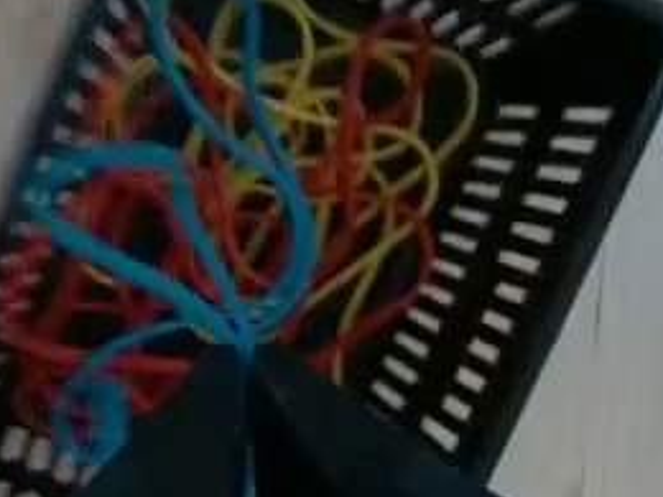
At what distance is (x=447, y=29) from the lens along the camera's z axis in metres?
0.202

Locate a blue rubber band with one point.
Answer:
(187, 194)

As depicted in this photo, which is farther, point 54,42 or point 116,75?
point 54,42

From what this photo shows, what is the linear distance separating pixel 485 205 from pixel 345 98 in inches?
1.64

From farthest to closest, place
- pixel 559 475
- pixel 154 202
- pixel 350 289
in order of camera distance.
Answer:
pixel 559 475
pixel 350 289
pixel 154 202

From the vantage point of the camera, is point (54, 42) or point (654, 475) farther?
point (654, 475)

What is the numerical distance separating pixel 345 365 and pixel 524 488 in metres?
0.067

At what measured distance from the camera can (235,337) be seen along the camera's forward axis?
19.3 cm

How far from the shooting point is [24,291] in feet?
0.559

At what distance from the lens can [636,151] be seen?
176 mm

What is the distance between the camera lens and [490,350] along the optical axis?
7.28 inches

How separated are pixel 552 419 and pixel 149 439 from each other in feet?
0.598

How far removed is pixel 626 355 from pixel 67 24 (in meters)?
0.173

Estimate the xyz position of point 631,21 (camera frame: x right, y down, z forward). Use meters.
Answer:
(0.057, -0.045, 0.174)

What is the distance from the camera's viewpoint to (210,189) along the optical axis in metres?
0.193

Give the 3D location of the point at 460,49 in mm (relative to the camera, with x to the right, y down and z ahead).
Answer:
(30, -48, 209)

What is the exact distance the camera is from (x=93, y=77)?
0.523 feet

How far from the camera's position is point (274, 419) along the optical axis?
8.6 cm
